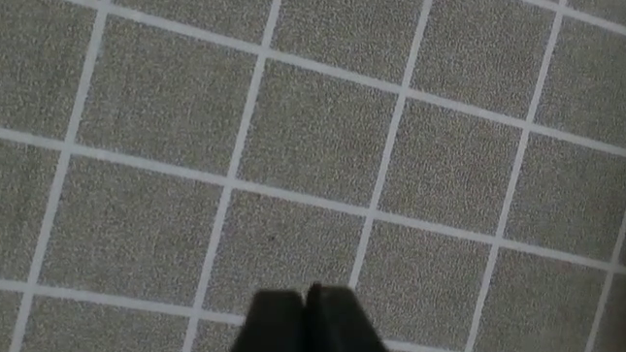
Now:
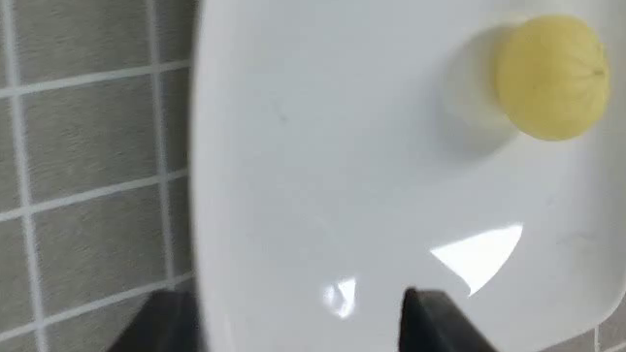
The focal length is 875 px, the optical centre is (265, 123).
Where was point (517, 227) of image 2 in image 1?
out of view
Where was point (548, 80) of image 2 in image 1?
out of view
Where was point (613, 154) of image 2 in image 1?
out of view
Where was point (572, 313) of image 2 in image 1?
out of view
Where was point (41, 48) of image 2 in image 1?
out of view
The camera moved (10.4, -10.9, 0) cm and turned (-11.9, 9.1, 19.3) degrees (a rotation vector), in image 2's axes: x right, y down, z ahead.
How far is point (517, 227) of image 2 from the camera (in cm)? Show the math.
Match in image 1: out of view, so can't triangulate
Depth by eye ≈ 40.9 cm
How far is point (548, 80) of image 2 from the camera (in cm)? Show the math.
Match in image 1: out of view, so can't triangulate
Depth by eye ≈ 36.6 cm
